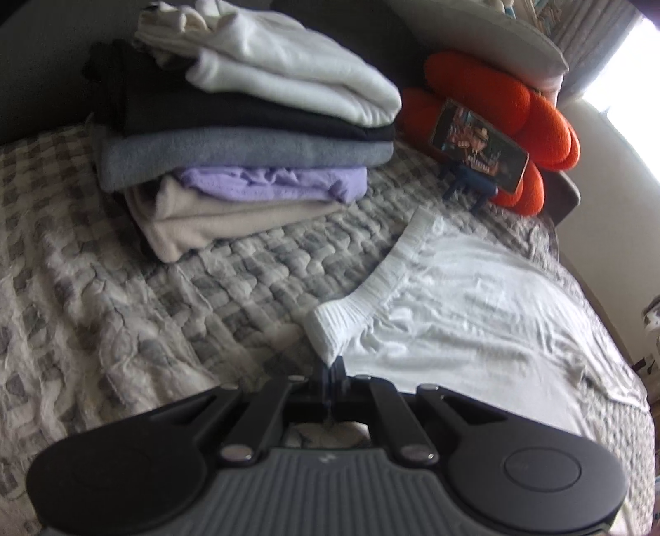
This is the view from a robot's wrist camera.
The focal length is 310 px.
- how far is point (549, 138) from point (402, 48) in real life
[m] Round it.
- Around 0.34 m.
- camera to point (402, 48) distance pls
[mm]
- Around 473 mm.
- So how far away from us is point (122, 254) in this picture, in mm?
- Around 171 mm.
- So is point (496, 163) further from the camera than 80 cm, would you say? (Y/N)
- N.
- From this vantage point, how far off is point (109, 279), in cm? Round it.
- Around 15 cm.
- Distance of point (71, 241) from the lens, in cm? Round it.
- Around 15 cm.
